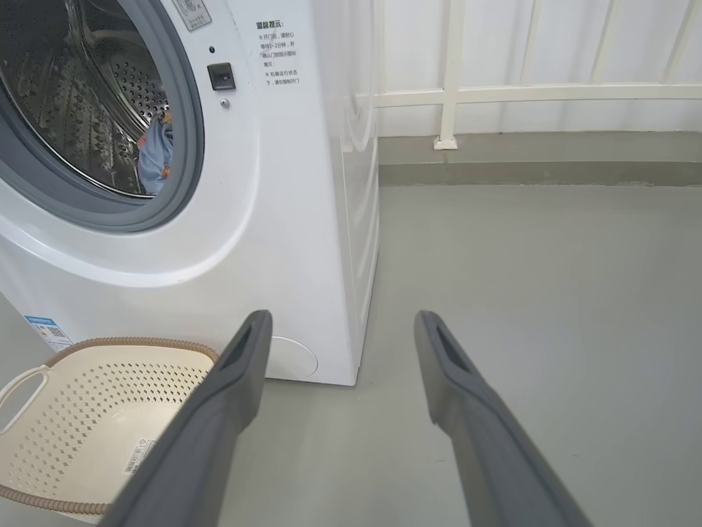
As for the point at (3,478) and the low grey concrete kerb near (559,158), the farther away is the low grey concrete kerb near (559,158).
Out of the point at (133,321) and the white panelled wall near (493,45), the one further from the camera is the white panelled wall near (493,45).
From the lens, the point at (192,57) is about twenty-nine centimetres away.
